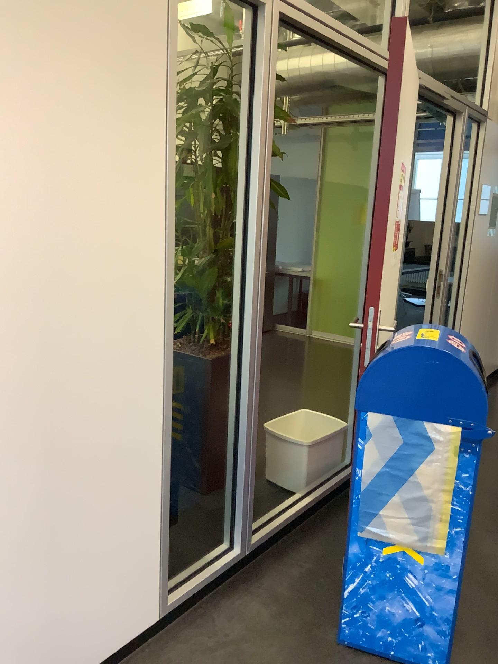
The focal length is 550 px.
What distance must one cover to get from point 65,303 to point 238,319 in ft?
2.67

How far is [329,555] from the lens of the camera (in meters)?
2.39

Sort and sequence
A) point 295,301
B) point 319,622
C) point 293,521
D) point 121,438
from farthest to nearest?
point 295,301
point 293,521
point 319,622
point 121,438

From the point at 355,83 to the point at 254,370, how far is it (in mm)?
1470

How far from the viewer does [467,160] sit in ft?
12.7

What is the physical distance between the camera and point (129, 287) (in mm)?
1557

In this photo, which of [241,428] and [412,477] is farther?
[241,428]

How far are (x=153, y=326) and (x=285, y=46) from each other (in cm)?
150

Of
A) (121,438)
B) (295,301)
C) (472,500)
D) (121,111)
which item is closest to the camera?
(121,111)

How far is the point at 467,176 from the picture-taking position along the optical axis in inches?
154

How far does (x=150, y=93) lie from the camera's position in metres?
1.48

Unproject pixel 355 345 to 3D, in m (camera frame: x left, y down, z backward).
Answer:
(-0.55, 0.10, -2.84)

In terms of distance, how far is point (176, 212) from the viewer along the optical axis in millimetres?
2842

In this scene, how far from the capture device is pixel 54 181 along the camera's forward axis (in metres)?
1.31

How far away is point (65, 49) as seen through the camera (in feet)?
4.17

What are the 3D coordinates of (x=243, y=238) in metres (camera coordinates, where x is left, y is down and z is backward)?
(0.01, -0.31, -1.98)

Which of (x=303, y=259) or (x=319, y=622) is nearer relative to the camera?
(x=319, y=622)

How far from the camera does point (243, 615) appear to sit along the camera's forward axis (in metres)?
2.00

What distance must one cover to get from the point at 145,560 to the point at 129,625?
21cm

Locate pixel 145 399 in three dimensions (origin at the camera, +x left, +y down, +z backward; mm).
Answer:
(311, 226, -1673)

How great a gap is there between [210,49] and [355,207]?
3.27 feet

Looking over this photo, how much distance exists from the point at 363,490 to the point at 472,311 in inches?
106

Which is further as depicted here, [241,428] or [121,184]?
[241,428]
